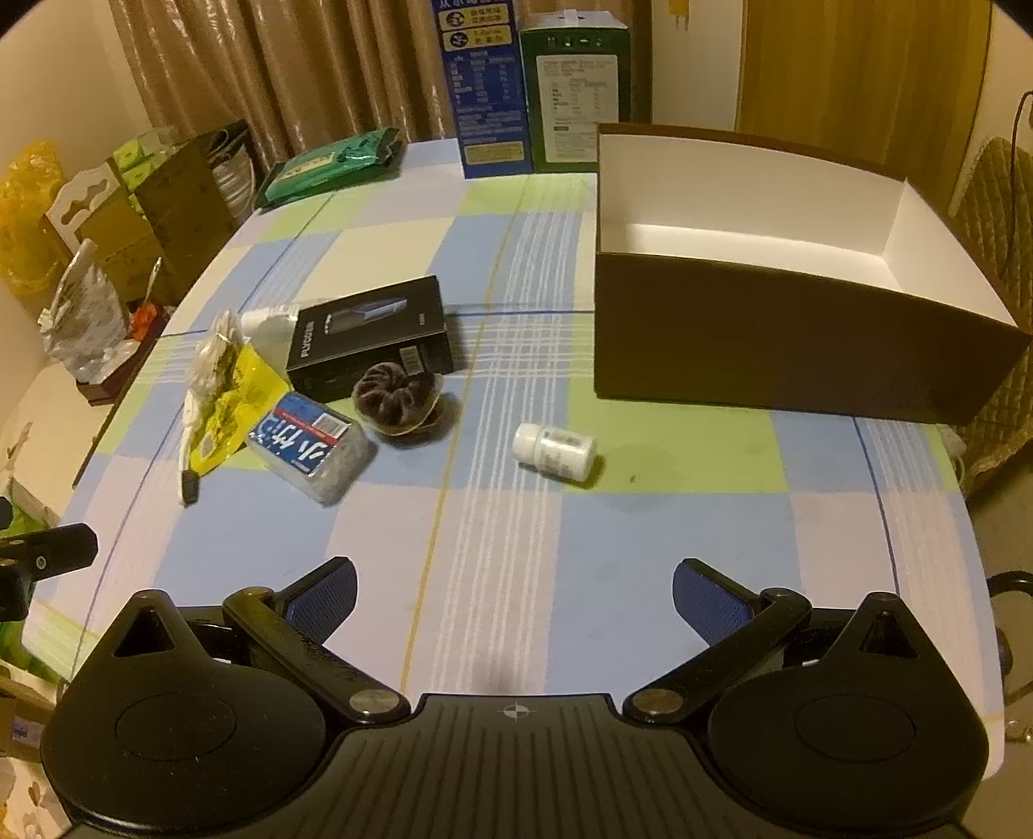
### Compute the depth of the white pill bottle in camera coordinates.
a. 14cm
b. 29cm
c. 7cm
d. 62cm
b

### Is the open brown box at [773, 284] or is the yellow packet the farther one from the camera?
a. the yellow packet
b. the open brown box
a

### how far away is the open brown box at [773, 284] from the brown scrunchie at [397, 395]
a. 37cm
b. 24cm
b

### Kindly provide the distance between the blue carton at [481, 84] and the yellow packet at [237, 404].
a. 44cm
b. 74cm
a

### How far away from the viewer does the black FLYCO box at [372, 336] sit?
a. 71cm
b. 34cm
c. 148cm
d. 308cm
b

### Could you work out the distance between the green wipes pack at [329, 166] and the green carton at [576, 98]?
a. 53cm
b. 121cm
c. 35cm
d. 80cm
c

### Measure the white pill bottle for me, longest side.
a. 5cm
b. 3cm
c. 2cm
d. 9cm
a

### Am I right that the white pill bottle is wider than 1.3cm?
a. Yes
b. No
a

